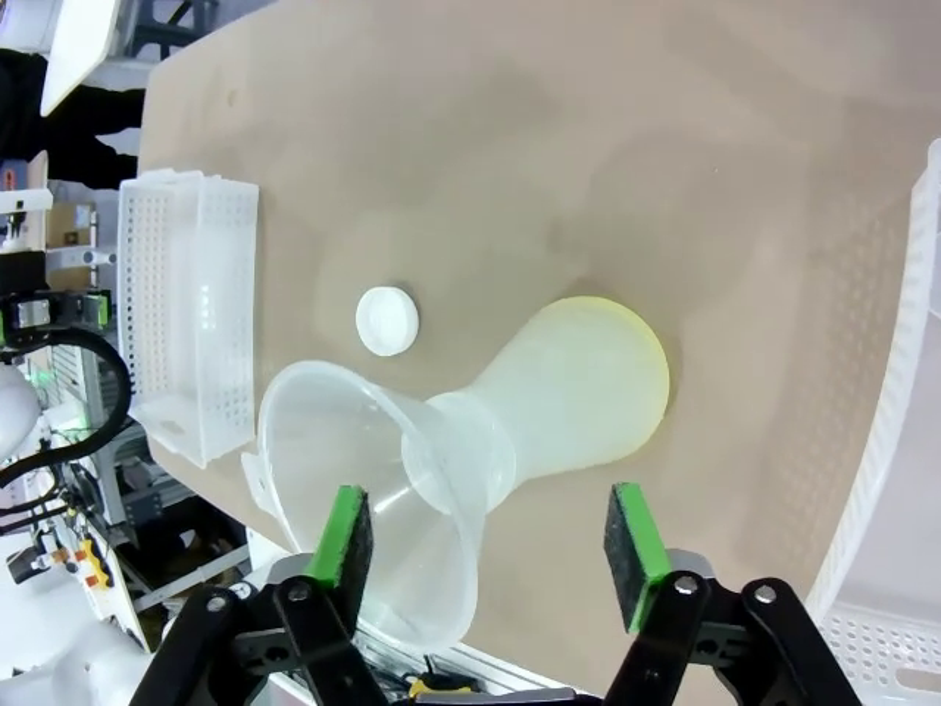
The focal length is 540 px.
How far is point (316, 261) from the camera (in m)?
0.45
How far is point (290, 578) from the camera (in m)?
0.10
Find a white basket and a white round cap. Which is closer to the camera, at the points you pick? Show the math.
White basket: at (210, 315), depth ≈ 46.4 cm
White round cap: at (387, 312), depth ≈ 41.1 cm
Comparison: 41.1 < 46.4
Closer: white round cap
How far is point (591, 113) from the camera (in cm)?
31.0
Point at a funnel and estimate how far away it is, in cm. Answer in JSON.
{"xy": [569, 397], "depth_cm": 23.7}
